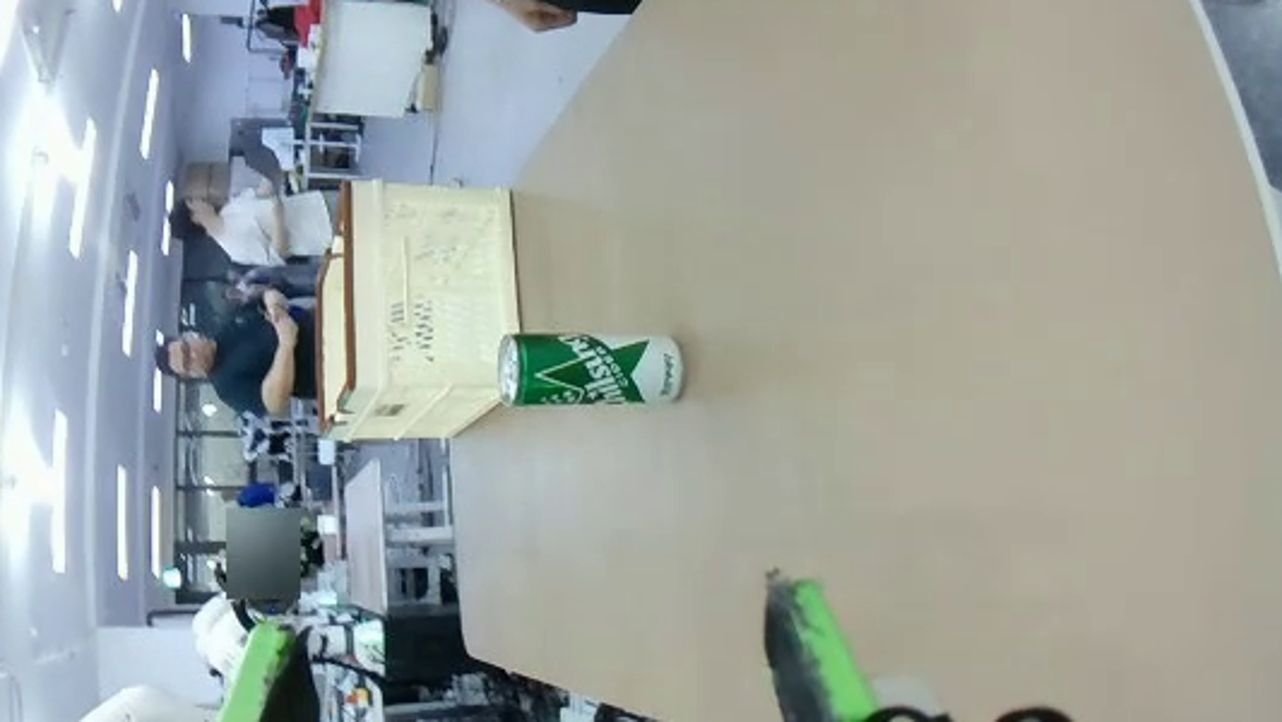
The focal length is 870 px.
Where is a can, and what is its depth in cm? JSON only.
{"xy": [544, 367], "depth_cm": 60.9}
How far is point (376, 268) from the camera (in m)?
0.964
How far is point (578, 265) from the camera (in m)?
0.854
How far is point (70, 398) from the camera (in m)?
4.714
